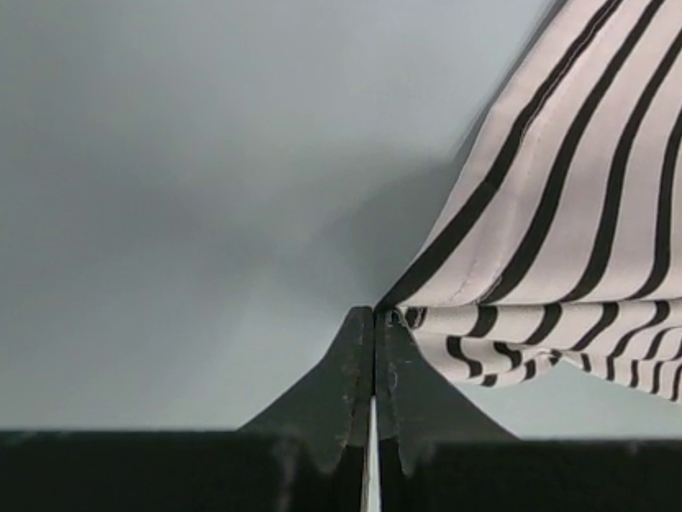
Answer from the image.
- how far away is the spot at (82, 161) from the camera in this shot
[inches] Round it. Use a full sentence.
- From the lens, the spot at (82, 161) is about 6 inches away.
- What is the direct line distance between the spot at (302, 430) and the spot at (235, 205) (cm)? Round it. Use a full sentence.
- Measured point to point, the spot at (302, 430) and the spot at (235, 205) are 10 centimeters apart.
